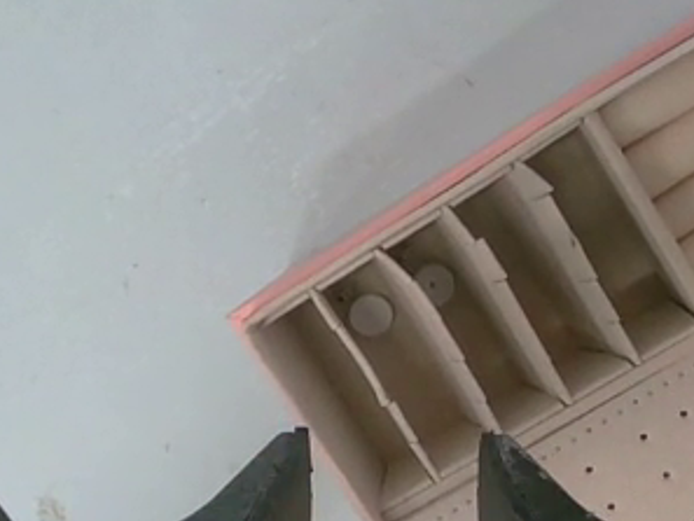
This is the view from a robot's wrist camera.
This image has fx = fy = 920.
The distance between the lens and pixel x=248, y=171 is 31.2 centimetres.
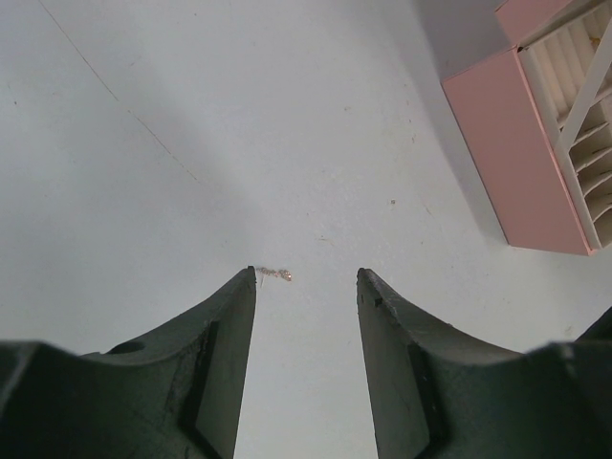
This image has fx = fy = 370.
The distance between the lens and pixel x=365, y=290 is 12.8 centimetres.
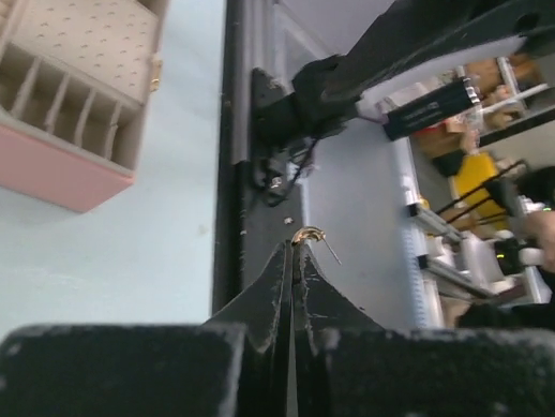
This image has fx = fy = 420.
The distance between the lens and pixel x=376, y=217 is 78.7 centimetres.
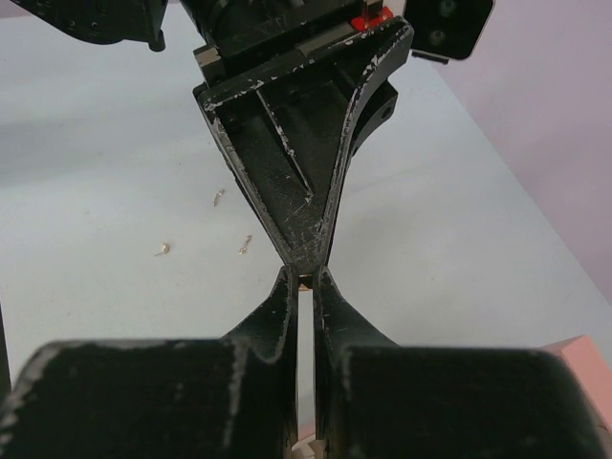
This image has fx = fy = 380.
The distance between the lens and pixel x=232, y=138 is 16.5 centimetres.
